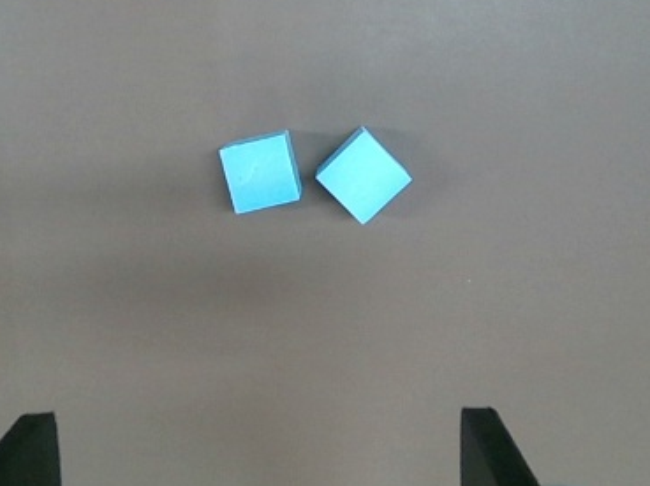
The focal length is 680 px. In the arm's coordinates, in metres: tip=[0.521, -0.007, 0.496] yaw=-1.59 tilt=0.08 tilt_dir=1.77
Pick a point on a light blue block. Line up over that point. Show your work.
Light blue block: pixel (361, 175)
Where the gripper would land: (329, 173)
Offset right in the picture: about 0.029 m
Offset up in the picture: about -0.001 m
Picture right, in the arm's axes = (cos(yaw), sin(yaw)) = (cos(-1.59), sin(-1.59)) = (-0.019, -1.000)
Picture up, in the arm's axes = (-sin(yaw), cos(yaw)) = (1.000, -0.019)
Move = offset right * picture right + offset up * picture up = 0.029 * (-0.019, -1.000) + (-0.001) * (1.000, -0.019) = (-0.002, -0.029) m
Goal = tip + move = (0.521, -0.007) + (-0.002, -0.029) = (0.519, -0.036) m
Distance to move = sqrt((-0.002)^2 + (-0.029)^2) = 0.029 m
Lined up already (within 0.02 m)? 0.029 >= 0.02, so no
